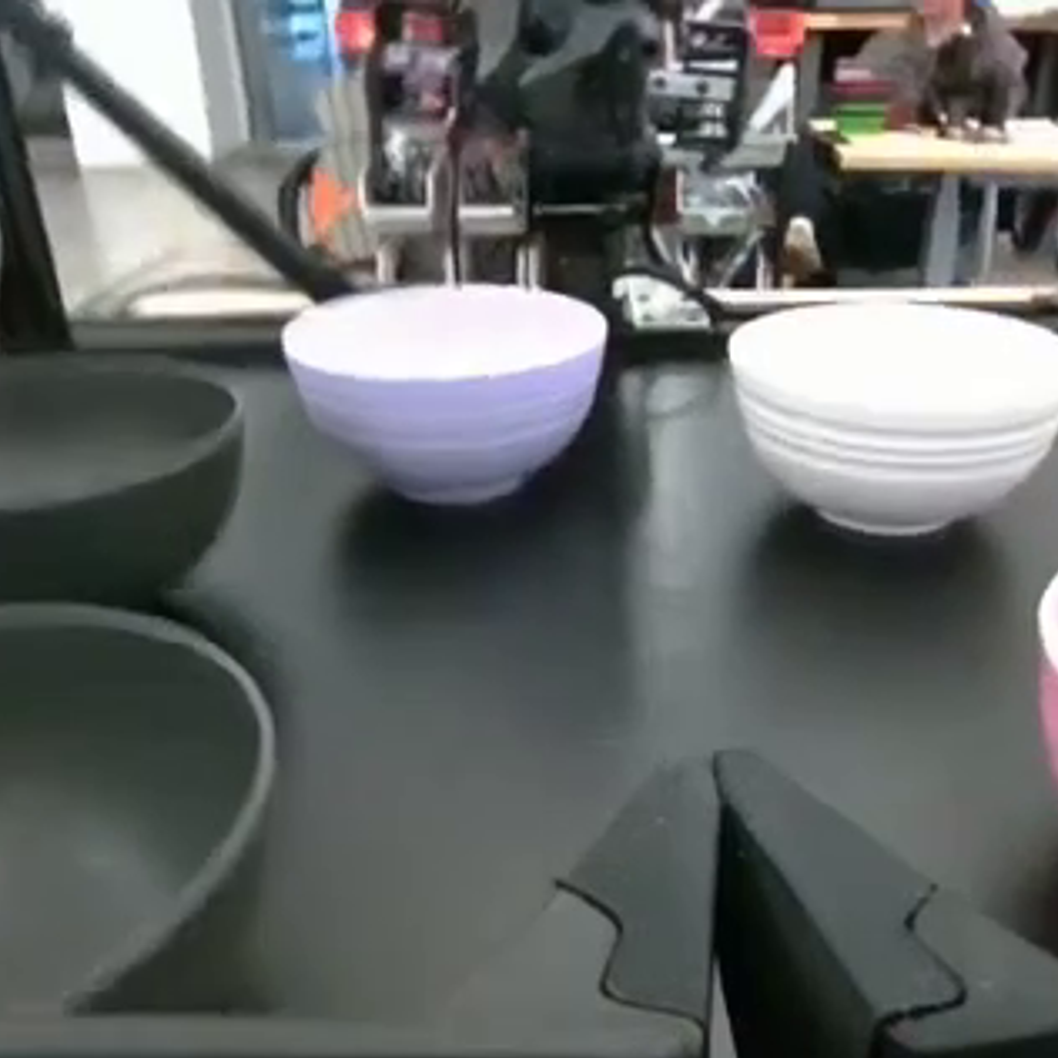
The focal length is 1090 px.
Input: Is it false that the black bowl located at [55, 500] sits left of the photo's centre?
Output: no
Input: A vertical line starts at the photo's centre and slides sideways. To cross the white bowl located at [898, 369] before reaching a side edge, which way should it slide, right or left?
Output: right
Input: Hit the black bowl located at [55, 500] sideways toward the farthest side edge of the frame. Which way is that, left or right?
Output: right
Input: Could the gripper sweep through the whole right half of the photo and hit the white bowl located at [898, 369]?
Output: yes
